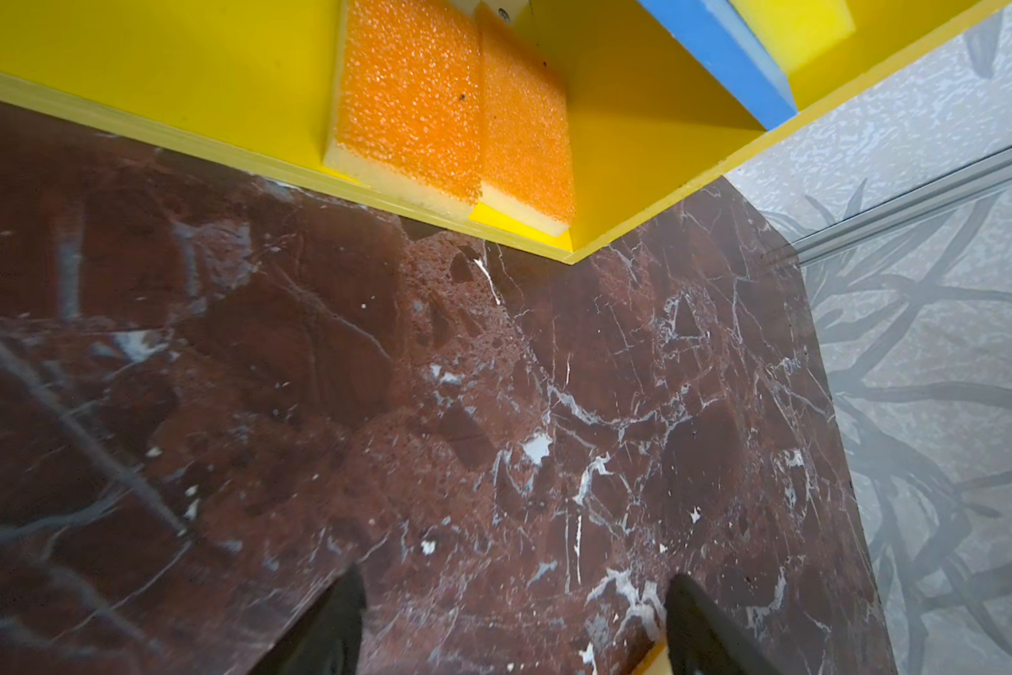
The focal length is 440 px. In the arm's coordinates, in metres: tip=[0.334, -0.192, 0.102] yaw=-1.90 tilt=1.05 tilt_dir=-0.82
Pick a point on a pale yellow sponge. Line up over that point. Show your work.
Pale yellow sponge: at (789, 2)
Going straight down, the gripper lands at: (347, 583)
Gap right in the picture ≈ 0.073 m
Gap up in the picture ≈ 0.181 m
Picture right, in the arm's axes = (cos(yaw), sin(yaw)) = (cos(-1.90), sin(-1.90)) = (-0.323, -0.946)
Picture up, in the arm's axes = (-sin(yaw), cos(yaw)) = (0.946, -0.323)
Move = gap right · picture right + gap up · picture up = 0.073 · (-0.323, -0.946) + 0.181 · (0.946, -0.323) = (0.148, -0.128) m
New position = tip + move = (0.334, -0.192) + (0.148, -0.128) = (0.482, -0.320) m
Length of the move = √(0.148² + (-0.128)²) = 0.196 m
Lined up already (within 0.02 m)? 0.196 ≥ 0.02, so no
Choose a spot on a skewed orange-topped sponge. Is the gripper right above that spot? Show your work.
Skewed orange-topped sponge: at (406, 113)
Going straight down, the gripper lands at: (347, 583)
Gap right in the picture ≈ -0.014 m, ignoring height (the point only appears right of the landing spot because of the viewpoint)
Gap up in the picture ≈ 0.180 m
Picture right, in the arm's axes = (cos(yaw), sin(yaw)) = (cos(-1.90), sin(-1.90)) = (-0.323, -0.946)
Picture up, in the arm's axes = (-sin(yaw), cos(yaw)) = (0.946, -0.323)
Move = gap right · picture right + gap up · picture up = -0.014 · (-0.323, -0.946) + 0.180 · (0.946, -0.323) = (0.175, -0.045) m
New position = tip + move = (0.334, -0.192) + (0.175, -0.045) = (0.509, -0.237) m
Length of the move = √(0.175² + (-0.045)²) = 0.181 m
Lined up (within 0.02 m)? 0.181 ≥ 0.02, so no
